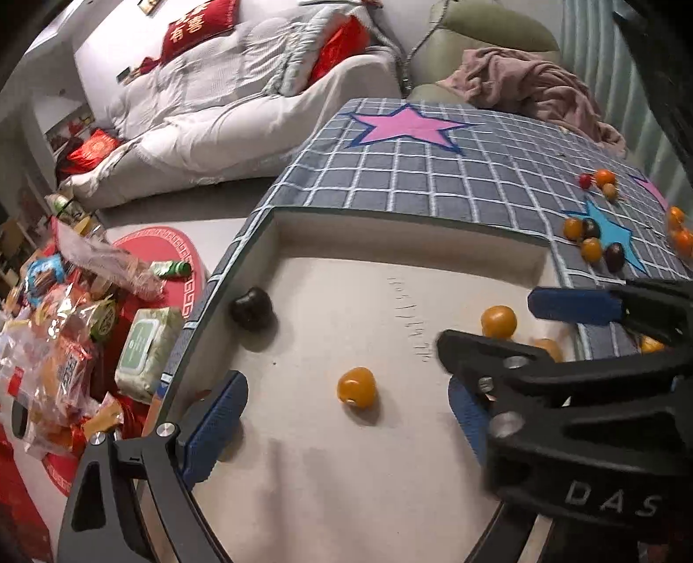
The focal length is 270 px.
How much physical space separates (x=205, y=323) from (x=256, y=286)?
4.9cm

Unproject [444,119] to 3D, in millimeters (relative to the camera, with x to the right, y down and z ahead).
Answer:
(168, -282, 387)

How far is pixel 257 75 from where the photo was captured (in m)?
1.140

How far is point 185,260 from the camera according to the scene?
20.45 inches

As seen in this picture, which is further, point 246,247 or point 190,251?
point 190,251

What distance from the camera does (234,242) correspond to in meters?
0.224

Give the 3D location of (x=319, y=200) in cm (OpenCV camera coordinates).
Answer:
(-2.5, -7.8, 25.3)

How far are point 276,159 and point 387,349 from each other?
1026 millimetres

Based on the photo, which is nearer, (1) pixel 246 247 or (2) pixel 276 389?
(2) pixel 276 389

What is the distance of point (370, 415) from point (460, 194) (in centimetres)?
21.7

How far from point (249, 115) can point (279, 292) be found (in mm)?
1022

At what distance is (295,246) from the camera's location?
0.678 ft

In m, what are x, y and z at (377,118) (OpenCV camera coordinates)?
(0.052, -0.278, 0.400)

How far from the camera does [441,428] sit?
118mm

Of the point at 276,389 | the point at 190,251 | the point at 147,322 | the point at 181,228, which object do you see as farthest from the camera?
the point at 181,228

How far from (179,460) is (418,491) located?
0.351 feet

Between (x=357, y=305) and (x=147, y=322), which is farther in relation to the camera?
(x=147, y=322)

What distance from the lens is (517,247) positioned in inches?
6.30

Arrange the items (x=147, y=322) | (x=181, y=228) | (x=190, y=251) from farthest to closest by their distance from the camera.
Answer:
(x=181, y=228) → (x=190, y=251) → (x=147, y=322)

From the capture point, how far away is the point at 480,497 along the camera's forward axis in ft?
0.296

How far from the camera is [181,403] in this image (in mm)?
115

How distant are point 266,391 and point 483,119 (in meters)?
0.539

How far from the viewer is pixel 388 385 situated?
137 millimetres
